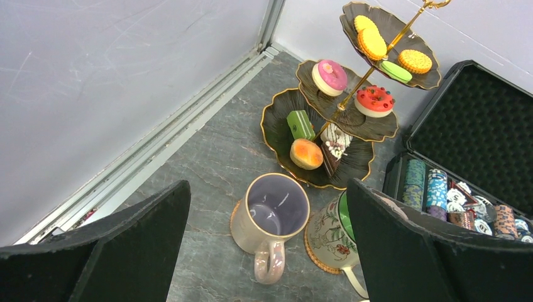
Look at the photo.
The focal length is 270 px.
Which way is the orange coaster at (334, 270) from the fingertips, left or right, and how far?
(a) right 11 cm
(b) left 11 cm
a
How far away along the pointing direction is the orange coaster at (334, 270) from the gripper fingertips?
(a) 5 cm
(b) 8 cm
a
